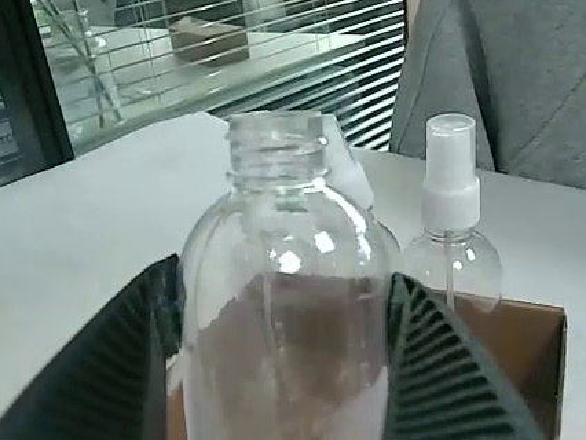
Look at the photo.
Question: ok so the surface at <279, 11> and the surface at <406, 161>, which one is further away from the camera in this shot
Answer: The surface at <279, 11> is deeper.

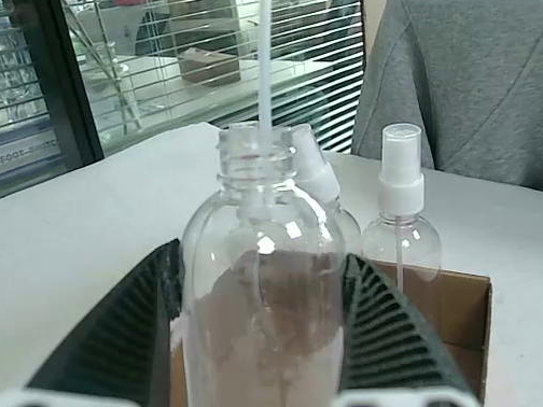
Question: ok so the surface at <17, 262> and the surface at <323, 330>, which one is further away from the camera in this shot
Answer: The surface at <17, 262> is deeper.

